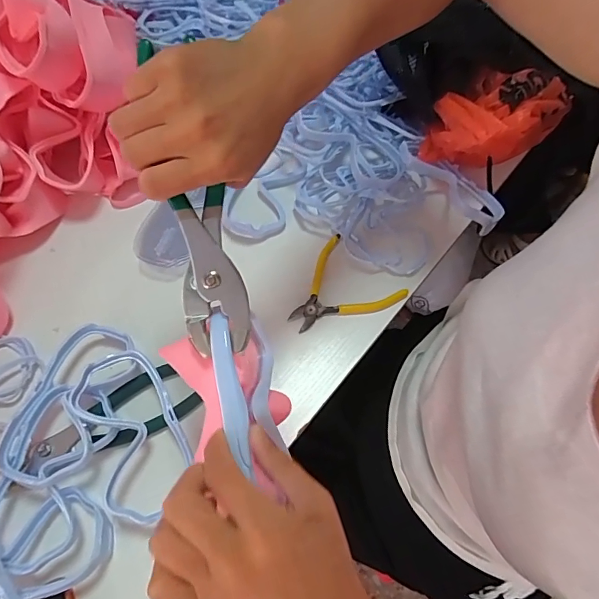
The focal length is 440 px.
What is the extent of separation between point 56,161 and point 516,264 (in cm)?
51.3

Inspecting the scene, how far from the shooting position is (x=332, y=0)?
26.8 cm

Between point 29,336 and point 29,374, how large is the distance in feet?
0.133

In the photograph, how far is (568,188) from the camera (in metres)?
1.543

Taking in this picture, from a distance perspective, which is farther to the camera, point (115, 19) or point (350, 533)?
point (350, 533)

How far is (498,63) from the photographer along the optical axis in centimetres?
50.9

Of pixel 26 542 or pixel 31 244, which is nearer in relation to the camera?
pixel 26 542

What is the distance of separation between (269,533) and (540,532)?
154 millimetres

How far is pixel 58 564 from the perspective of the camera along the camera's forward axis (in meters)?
0.363

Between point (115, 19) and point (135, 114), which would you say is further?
point (115, 19)

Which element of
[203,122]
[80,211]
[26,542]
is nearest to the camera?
[203,122]

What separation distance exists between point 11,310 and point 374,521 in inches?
19.76

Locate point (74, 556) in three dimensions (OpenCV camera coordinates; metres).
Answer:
(-0.186, 0.213, 0.365)

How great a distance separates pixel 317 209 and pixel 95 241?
0.882ft

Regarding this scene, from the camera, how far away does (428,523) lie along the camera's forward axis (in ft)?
1.498

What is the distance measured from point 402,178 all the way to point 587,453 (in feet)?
1.285

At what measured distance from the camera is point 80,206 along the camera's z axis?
0.535 metres

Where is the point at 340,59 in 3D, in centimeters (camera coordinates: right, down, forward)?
(2.6, -15.3, 28.1)

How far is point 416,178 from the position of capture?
0.540m

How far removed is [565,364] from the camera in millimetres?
245

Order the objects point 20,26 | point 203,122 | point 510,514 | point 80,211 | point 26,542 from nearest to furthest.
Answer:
point 203,122 < point 510,514 < point 26,542 < point 20,26 < point 80,211

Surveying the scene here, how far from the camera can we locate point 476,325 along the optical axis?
31.8 centimetres

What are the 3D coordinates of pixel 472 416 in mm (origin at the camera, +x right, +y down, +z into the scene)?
(121, 82, 310)
